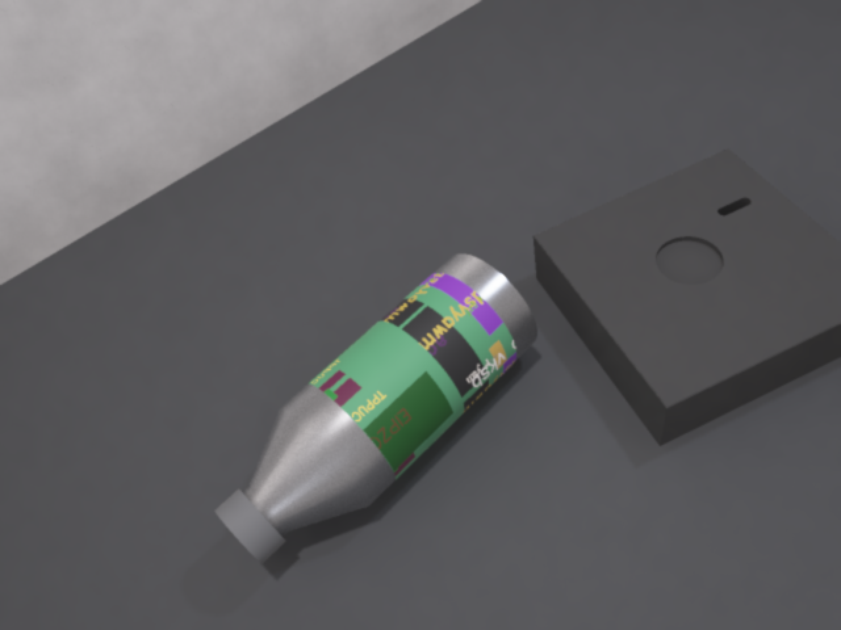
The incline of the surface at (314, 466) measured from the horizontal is 41 deg.
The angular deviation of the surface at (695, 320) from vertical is 90 deg.
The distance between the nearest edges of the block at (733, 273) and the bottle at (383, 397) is 25mm.
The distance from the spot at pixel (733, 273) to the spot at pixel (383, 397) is 171mm.
